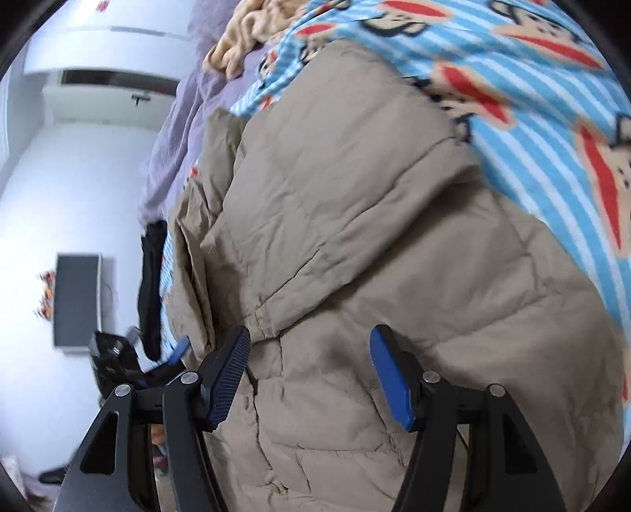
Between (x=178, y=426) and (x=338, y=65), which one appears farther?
(x=338, y=65)

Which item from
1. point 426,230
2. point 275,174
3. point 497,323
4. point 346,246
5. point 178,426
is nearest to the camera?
point 178,426

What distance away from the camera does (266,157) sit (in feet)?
0.548

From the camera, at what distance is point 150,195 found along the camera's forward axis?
0.659 metres

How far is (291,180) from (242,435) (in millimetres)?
240

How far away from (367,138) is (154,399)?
0.140m

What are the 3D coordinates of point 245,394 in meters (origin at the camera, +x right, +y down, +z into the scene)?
(-0.064, 0.125, 0.213)

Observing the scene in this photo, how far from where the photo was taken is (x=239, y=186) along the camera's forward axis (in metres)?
0.194

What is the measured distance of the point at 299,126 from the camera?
134mm

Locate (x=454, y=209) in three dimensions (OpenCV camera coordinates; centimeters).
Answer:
(5.9, -2.4, 8.4)

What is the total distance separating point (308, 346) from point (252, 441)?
0.135 meters

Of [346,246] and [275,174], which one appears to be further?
[275,174]

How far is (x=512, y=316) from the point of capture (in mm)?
68

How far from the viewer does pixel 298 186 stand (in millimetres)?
139

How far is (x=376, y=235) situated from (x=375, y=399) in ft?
0.284

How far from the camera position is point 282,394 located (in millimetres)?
174

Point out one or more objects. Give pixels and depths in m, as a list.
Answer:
- sleeve cuff (264, 319): 0.174 m

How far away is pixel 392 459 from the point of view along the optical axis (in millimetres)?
97
